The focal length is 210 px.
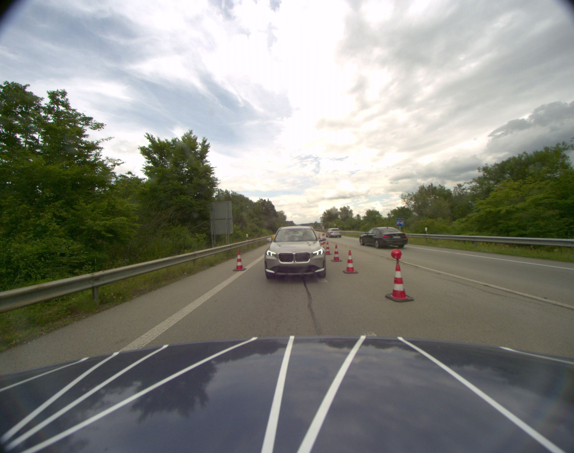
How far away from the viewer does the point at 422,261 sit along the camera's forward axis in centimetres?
912

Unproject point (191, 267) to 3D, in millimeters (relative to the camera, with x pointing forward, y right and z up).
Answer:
(8193, -3654, -1613)

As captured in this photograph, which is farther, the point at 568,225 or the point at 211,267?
the point at 568,225

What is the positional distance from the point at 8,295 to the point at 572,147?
8309cm

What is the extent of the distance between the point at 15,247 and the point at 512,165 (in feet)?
267

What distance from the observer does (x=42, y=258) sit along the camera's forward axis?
5.01m

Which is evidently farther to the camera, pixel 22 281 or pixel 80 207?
pixel 80 207

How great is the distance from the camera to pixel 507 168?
5549 cm

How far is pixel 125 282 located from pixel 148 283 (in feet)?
4.01

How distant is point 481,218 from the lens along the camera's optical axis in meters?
15.4

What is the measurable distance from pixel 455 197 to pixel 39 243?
253 feet

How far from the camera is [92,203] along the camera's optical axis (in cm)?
838

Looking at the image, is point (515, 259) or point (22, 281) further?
point (515, 259)

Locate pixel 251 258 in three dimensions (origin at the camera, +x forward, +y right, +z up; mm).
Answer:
(12128, -1993, -1860)

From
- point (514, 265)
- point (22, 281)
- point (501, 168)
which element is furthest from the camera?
point (501, 168)

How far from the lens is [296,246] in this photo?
6.83 m

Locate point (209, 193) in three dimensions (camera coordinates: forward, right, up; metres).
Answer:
(15.45, -5.57, 2.37)

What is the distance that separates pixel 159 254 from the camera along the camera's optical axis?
9932 millimetres

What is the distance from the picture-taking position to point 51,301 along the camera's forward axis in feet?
12.3

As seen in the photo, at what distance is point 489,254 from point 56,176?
1738 centimetres

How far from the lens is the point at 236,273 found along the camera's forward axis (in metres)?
7.85

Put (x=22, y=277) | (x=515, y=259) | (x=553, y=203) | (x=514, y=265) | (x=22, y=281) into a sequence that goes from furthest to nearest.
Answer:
1. (x=553, y=203)
2. (x=515, y=259)
3. (x=514, y=265)
4. (x=22, y=277)
5. (x=22, y=281)

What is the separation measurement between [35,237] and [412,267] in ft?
39.1
